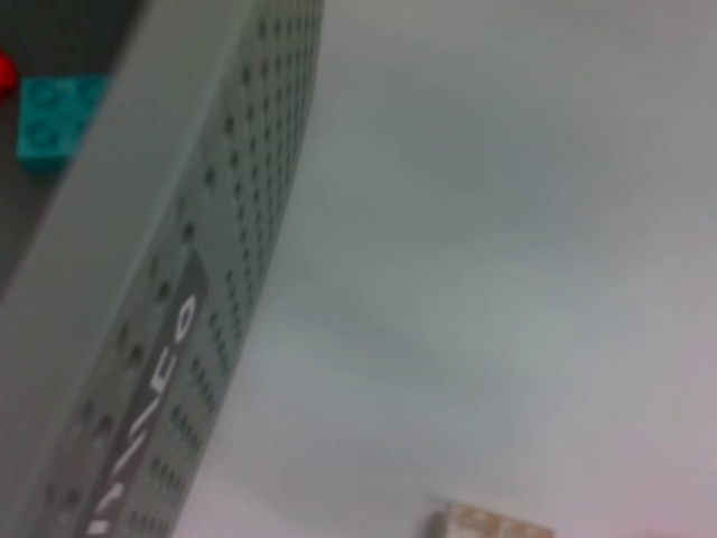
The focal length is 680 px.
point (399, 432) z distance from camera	22.0 cm
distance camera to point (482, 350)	23.3 cm
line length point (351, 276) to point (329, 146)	5.2 cm
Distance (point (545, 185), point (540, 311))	5.0 cm
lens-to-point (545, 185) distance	25.9 cm
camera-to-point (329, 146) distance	25.5 cm
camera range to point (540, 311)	24.0 cm
